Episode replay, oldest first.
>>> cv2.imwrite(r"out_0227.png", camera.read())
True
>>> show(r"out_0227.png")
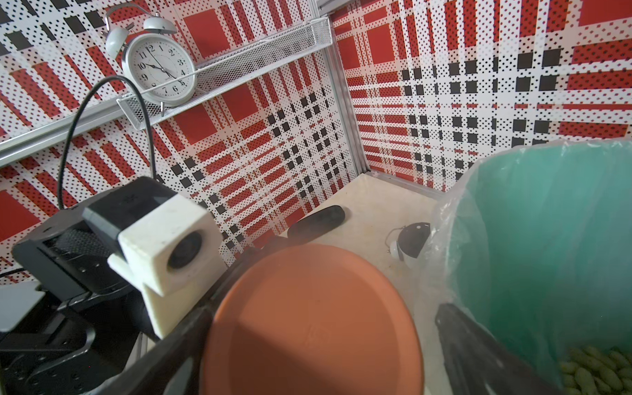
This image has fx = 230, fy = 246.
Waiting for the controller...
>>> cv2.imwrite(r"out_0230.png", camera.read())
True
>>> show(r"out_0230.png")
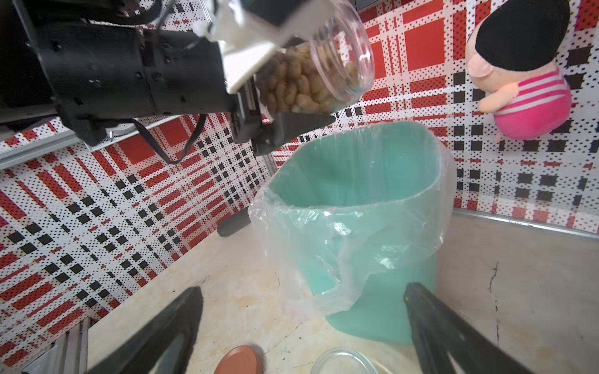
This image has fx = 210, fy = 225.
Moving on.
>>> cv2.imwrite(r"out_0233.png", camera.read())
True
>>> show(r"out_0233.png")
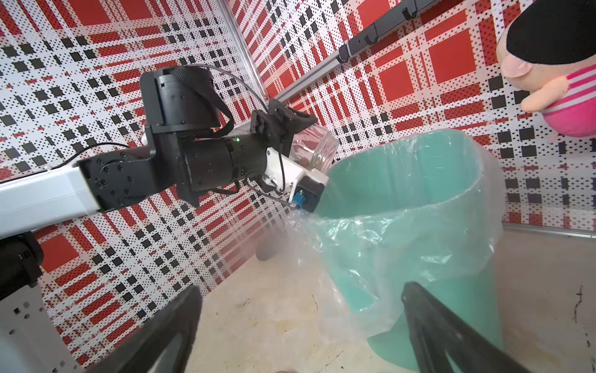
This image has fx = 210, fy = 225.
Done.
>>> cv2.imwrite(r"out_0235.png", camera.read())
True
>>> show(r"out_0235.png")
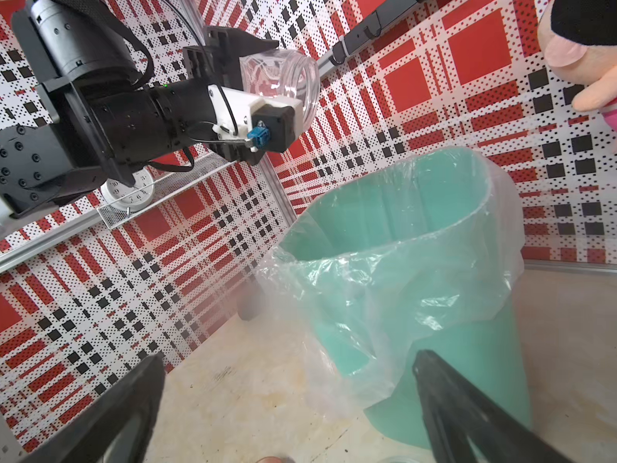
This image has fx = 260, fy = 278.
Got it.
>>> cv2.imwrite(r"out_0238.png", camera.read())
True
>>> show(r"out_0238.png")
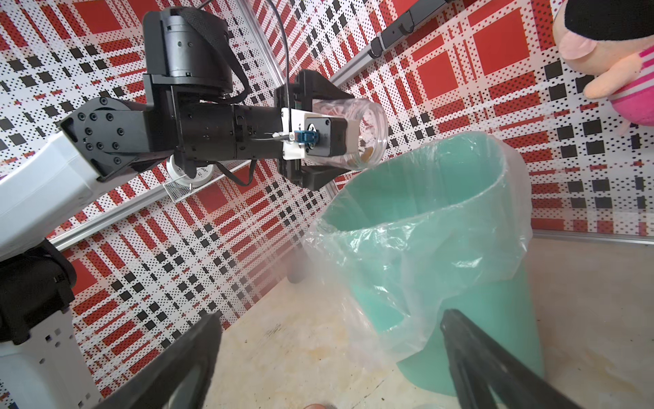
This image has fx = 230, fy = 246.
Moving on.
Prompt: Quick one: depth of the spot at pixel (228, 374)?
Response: 529 mm.

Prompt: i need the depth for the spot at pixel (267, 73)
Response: 839 mm.

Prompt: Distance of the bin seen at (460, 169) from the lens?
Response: 323 mm.

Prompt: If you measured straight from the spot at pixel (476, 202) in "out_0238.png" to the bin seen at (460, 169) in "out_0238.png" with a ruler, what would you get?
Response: 182 mm.

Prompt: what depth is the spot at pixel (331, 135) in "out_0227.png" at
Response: 748 mm.

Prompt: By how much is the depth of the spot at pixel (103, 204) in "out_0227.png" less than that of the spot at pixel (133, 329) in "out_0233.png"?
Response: 535 mm.

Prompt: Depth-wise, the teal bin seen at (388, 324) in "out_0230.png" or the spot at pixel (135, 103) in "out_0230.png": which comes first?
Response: The spot at pixel (135, 103) in "out_0230.png".

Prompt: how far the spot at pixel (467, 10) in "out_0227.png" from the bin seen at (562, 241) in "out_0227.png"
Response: 357 mm.

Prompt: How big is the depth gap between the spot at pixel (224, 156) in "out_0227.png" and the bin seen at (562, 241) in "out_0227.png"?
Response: 379 mm.

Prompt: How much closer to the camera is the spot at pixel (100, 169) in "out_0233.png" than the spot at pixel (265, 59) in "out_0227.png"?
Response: 330 mm.

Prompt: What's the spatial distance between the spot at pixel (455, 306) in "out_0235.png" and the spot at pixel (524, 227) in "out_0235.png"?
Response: 424 mm.

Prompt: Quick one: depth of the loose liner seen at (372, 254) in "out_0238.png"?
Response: 203 mm.

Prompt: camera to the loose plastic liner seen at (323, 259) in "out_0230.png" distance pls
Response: 223 mm.

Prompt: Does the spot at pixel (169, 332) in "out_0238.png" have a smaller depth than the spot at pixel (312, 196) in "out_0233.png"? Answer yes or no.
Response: No.

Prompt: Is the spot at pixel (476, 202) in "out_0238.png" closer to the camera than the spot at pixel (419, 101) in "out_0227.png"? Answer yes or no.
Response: Yes.

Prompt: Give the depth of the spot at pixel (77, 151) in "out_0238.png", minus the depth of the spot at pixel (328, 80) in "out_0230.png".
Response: 37 mm.

